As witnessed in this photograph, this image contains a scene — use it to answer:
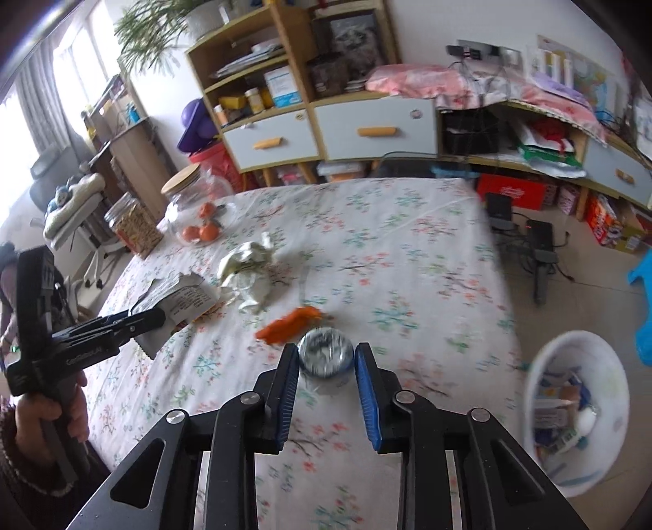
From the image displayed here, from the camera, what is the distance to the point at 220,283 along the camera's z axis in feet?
1.100

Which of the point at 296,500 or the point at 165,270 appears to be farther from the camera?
the point at 165,270

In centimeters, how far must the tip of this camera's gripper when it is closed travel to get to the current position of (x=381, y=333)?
12.1

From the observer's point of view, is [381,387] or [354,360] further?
[354,360]

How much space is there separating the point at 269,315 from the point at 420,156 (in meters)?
0.674

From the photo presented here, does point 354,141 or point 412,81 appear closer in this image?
point 412,81

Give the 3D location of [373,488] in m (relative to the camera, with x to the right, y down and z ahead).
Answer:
(0.037, 0.160, 0.150)

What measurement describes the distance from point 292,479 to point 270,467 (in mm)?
24

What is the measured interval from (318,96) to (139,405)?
0.915 metres

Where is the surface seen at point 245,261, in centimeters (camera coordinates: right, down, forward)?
(-10.2, -3.1, 30.1)

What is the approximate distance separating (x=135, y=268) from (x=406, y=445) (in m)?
0.629

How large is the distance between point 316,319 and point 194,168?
1.083 ft

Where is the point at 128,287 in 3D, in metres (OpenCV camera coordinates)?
(-0.428, 0.001, 0.418)

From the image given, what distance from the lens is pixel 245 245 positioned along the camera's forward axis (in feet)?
0.966

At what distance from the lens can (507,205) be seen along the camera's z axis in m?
0.564

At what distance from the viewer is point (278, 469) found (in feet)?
0.578

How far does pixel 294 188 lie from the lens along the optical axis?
1.443ft

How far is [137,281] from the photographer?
1.374ft

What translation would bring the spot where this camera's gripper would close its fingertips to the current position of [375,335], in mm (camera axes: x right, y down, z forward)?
(46, 11, 109)

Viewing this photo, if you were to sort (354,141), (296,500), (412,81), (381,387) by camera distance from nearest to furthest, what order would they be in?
1. (381,387)
2. (296,500)
3. (412,81)
4. (354,141)

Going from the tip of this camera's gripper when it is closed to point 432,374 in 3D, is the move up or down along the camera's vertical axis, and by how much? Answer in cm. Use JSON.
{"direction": "down", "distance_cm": 4.1}

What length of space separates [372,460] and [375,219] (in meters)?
0.294

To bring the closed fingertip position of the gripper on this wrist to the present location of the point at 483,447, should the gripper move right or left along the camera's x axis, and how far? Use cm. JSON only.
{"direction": "right", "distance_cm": 4.4}

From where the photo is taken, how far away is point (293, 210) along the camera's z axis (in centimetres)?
40.3

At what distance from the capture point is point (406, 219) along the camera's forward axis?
32.5 centimetres

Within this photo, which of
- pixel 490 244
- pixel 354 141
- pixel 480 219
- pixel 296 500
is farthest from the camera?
pixel 354 141

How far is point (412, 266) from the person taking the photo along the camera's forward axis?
27.7 centimetres
